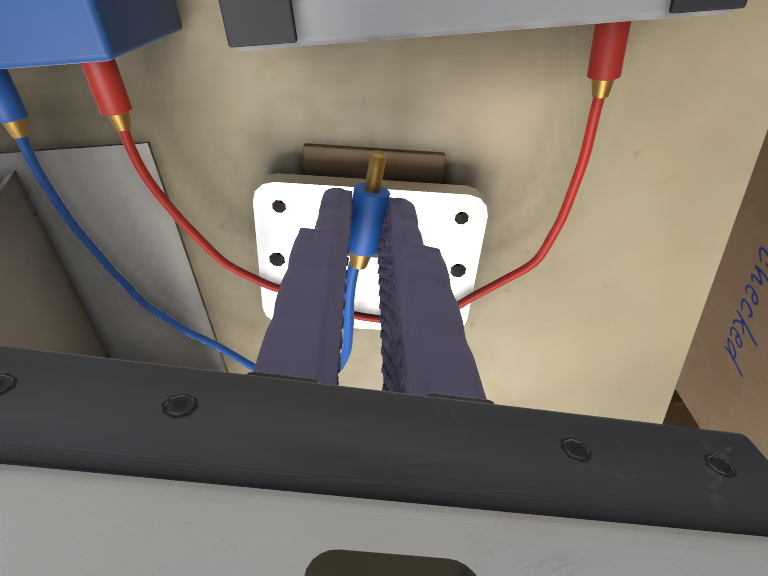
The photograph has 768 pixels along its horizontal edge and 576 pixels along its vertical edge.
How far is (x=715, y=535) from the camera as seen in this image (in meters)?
0.067

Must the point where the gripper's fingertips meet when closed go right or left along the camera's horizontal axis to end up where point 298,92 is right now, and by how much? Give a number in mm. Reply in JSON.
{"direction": "left", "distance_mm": 38}

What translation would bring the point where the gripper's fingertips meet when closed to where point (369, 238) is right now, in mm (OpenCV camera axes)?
(2, 8, -9)

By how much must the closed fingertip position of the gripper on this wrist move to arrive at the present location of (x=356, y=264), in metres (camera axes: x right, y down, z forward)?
(-0.004, 0.018, 0.001)

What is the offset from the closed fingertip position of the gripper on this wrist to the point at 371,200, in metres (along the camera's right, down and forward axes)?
(0.003, -0.005, -0.018)

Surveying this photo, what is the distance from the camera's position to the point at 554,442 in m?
0.077

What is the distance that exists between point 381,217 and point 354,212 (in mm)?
11

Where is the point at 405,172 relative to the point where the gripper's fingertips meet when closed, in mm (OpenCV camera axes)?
(20, -39, 82)

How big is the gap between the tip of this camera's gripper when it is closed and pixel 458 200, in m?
0.083

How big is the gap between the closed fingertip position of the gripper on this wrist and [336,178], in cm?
7.9

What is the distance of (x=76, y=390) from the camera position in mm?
69

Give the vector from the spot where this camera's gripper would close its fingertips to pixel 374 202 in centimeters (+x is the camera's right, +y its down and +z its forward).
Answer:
(0.4, -0.5, -1.7)

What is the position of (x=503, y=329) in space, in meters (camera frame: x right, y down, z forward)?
(0.085, 0.030, 0.359)

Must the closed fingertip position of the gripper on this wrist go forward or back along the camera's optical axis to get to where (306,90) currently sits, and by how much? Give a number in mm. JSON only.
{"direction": "forward", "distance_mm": 62}

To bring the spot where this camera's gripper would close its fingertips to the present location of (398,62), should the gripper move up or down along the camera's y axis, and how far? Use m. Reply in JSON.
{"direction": "up", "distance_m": 0.089}

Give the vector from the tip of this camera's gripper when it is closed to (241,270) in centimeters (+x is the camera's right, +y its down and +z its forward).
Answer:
(-7.5, 1.7, 8.6)

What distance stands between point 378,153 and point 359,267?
1.89 inches

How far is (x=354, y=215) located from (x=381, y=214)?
0.010m

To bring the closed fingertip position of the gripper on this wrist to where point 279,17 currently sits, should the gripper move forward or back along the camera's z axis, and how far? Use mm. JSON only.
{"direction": "back", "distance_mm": 31}

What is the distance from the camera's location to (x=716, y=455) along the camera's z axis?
0.081 m
